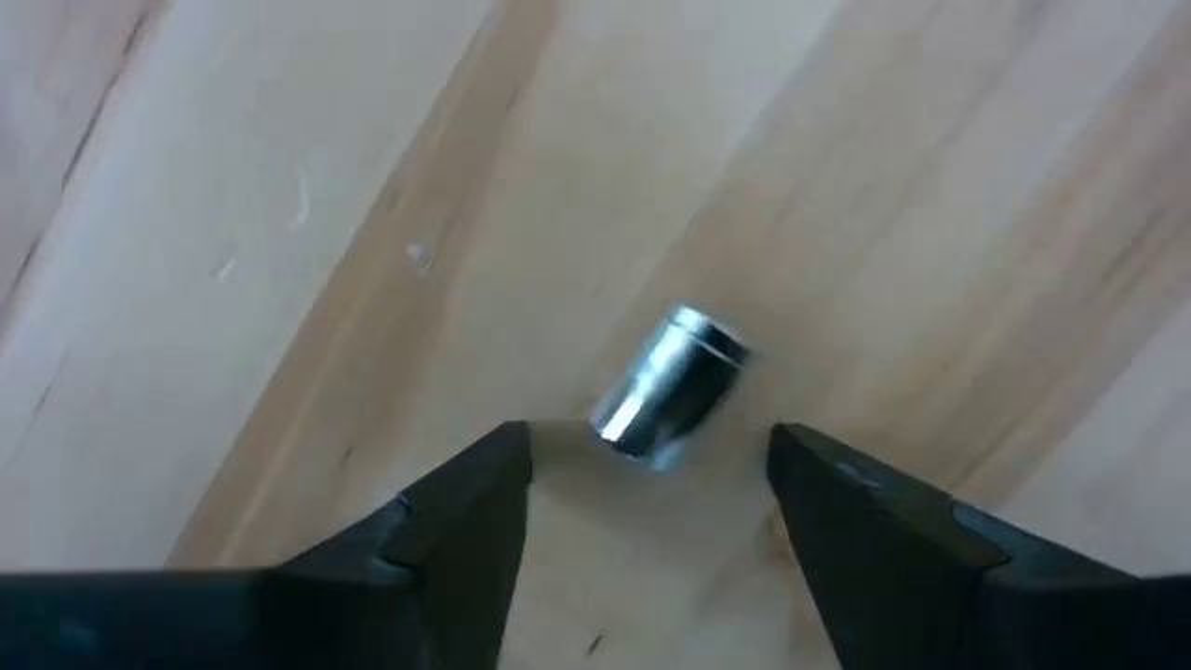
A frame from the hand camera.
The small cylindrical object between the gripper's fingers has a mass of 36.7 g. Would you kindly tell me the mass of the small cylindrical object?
36.7 g
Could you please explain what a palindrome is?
A palindrome is a word or phrase that reads the same forwards and backwards, such as "level".
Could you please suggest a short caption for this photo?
Gripper reaching for a shiny metal cylinder
The small silver socket at 665,380 — real length, in centimeters? Round it. Return JSON.
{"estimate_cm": 3}
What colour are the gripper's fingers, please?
Black
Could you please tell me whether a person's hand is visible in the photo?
No
